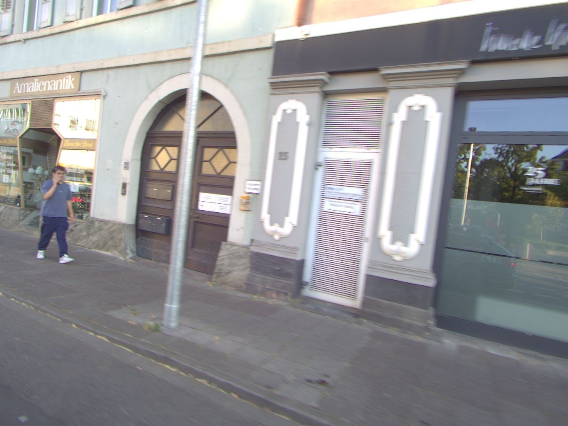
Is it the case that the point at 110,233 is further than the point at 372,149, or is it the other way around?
the point at 110,233

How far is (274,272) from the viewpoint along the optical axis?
5273 millimetres

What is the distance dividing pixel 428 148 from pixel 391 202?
78cm

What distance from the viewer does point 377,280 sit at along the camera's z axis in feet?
15.2

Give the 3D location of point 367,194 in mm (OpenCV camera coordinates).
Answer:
(1184, -259, 5061)

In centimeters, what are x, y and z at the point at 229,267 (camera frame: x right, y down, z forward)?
(-91, 86, 574)

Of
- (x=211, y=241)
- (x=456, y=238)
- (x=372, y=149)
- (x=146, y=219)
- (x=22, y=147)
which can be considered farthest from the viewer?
(x=22, y=147)

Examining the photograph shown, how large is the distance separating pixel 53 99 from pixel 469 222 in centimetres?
918

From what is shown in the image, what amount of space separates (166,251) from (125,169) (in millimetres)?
1853

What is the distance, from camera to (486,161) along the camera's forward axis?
4821 mm

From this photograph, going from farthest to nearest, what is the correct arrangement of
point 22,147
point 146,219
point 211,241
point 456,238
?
point 22,147 → point 146,219 → point 211,241 → point 456,238

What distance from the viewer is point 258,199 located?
5.60 metres

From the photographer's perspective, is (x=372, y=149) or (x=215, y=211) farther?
(x=215, y=211)

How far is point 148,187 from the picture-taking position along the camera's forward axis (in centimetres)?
711

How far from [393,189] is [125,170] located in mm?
5315

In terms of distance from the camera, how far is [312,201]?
5384 mm

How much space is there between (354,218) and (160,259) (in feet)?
13.0

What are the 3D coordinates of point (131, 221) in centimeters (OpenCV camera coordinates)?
(-319, 17, 721)

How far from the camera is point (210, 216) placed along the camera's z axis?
643 cm

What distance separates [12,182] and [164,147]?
652cm

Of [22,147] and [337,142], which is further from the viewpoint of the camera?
[22,147]

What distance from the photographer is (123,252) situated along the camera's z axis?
6.95m

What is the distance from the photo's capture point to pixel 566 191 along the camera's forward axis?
12.2 meters
